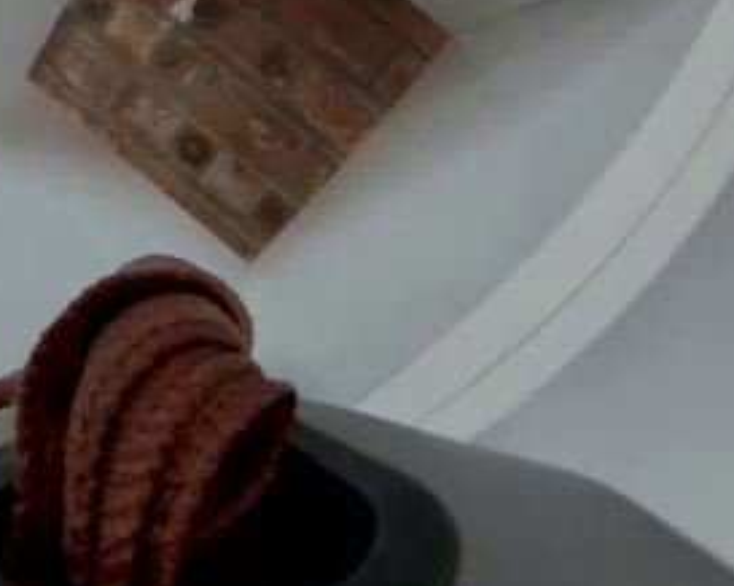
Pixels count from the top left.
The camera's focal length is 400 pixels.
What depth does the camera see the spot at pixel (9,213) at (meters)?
That's 0.142m.
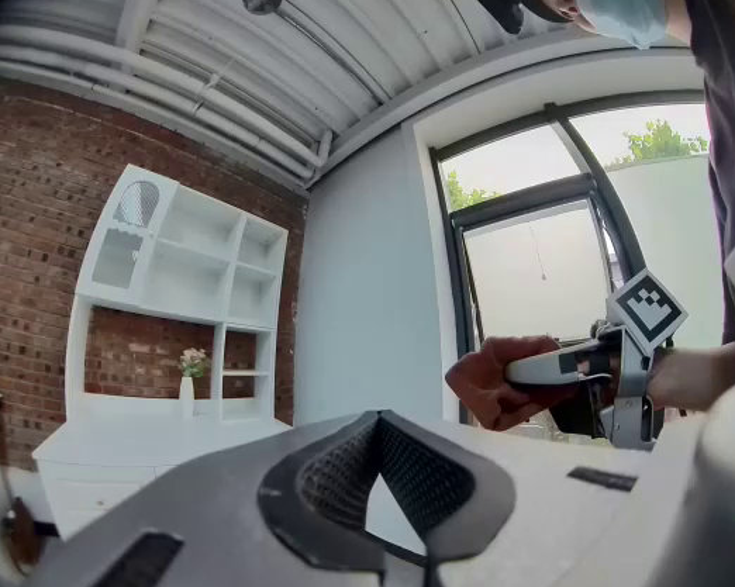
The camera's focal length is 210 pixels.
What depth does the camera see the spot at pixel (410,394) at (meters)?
That's 0.920m.
